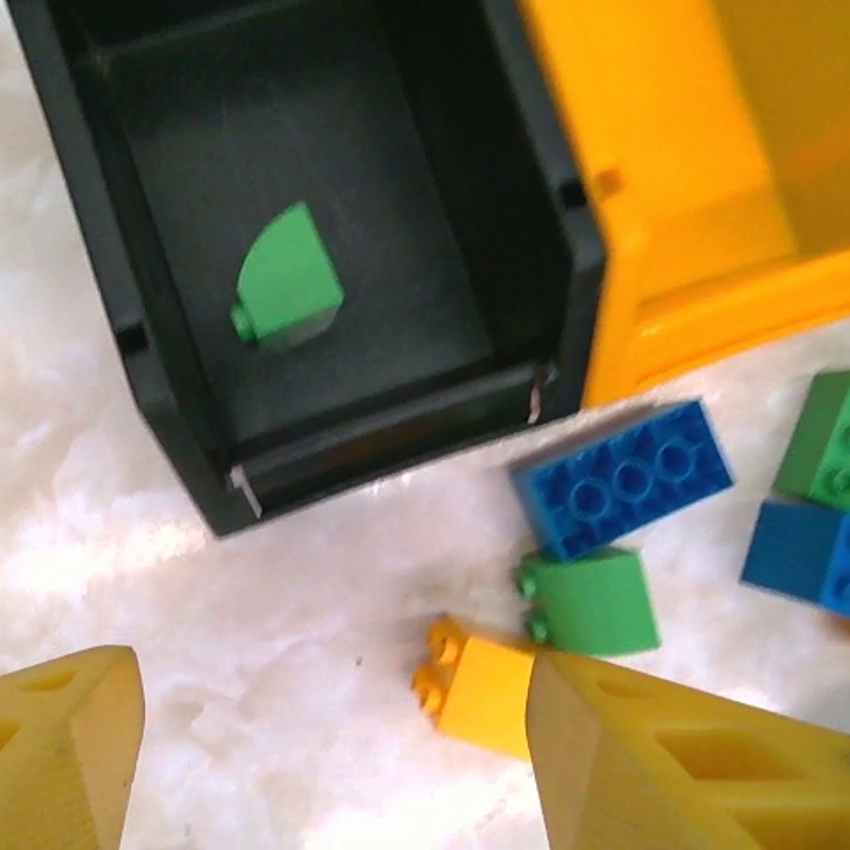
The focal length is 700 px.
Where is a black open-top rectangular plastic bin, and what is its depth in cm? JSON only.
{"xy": [202, 115], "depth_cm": 24.2}
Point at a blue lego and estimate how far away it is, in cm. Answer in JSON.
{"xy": [618, 482], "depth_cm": 23.3}
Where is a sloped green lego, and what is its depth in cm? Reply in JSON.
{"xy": [592, 602], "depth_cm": 22.3}
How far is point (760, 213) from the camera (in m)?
0.253
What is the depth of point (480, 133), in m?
0.197
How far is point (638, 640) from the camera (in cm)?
22.0
